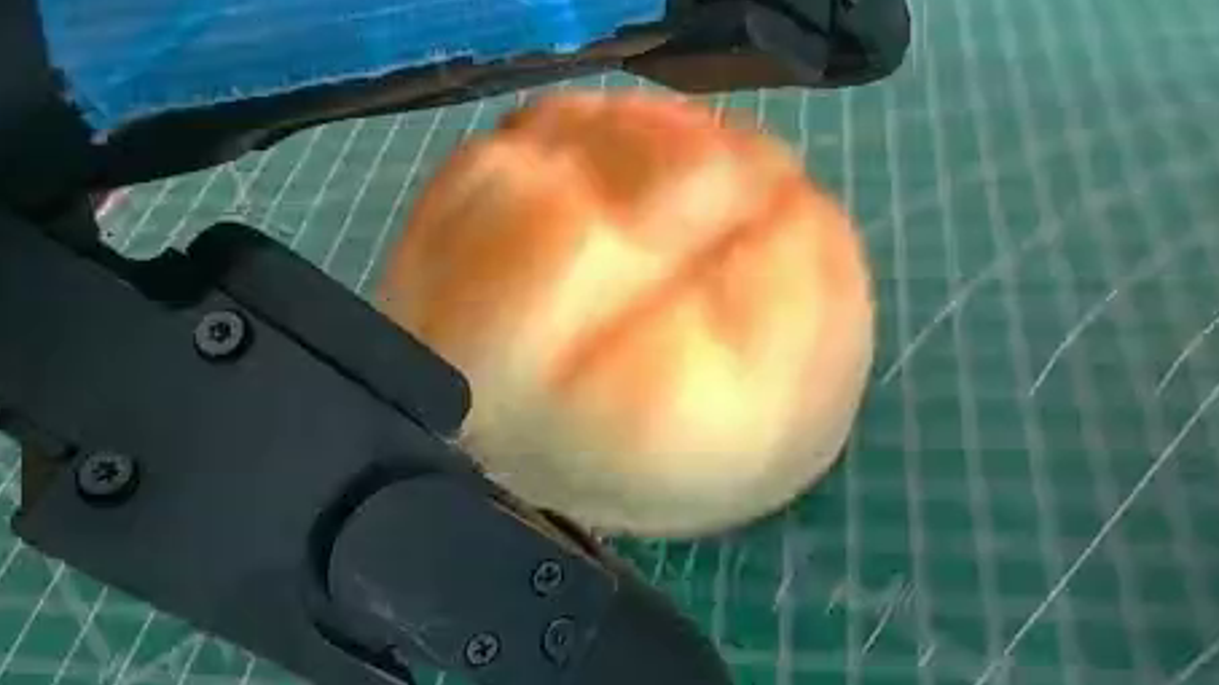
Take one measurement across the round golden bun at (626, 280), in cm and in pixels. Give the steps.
Physical size ≈ 7.2 cm
Endpoints: (524, 109), (766, 515)
Size in pixels = √((766 - 524)² + (515 - 109)²) = 473 px
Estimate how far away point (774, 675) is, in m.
0.144
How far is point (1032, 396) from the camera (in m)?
0.175
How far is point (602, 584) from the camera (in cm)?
9.3
